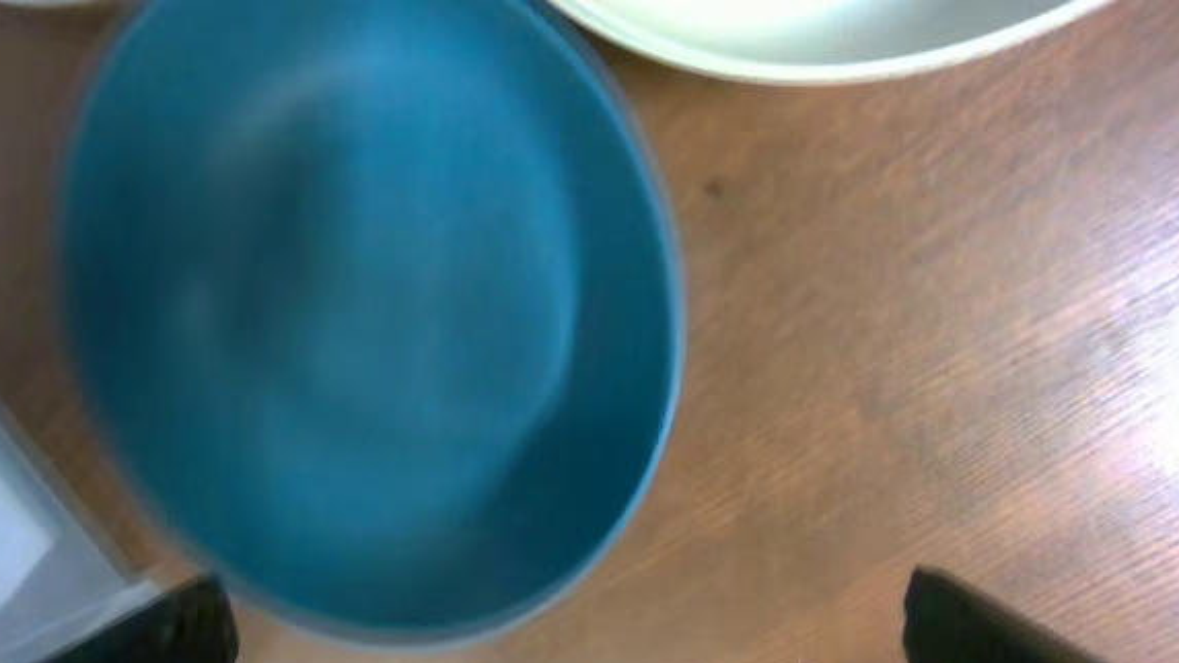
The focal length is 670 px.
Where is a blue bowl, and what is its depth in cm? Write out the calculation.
Pixel: (369, 264)
Edges: (68, 323), (682, 323)
Apparent span = 682 - 68 = 614 px
True span ~ 20.0 cm
Distance = focal length * true span / apparent span = 670 * 20.0 / 614 = 21.8 cm
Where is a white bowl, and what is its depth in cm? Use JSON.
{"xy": [791, 42], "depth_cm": 18.0}
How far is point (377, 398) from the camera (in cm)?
23.9
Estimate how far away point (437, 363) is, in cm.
23.0
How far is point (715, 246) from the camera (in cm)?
19.9
